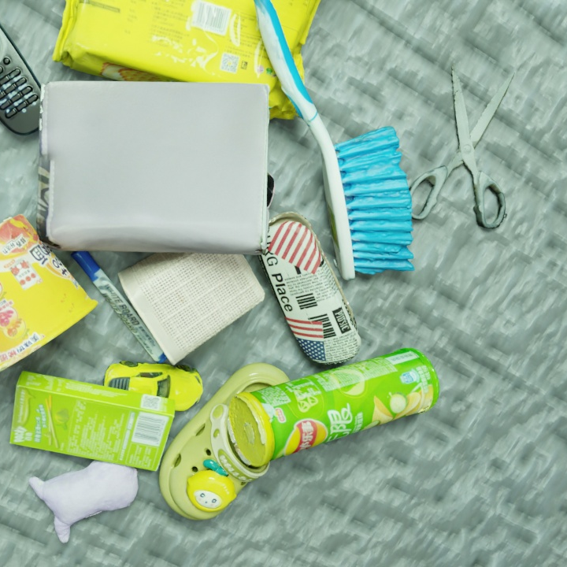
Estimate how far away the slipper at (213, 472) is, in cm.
75.1
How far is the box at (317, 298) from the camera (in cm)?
72.1
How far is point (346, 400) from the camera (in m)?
0.69
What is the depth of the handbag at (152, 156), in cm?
63.5
